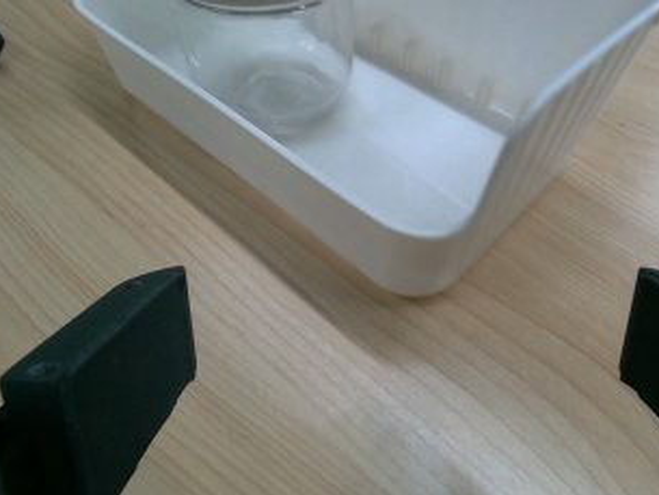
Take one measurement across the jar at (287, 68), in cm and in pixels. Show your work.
Physical span: about 7.4 cm
Edges: (189, 68), (351, 68)
Span in pixels = 351 - 189 = 162 px
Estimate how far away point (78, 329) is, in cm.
6.7
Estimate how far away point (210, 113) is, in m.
0.181
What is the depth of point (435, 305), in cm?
18.6
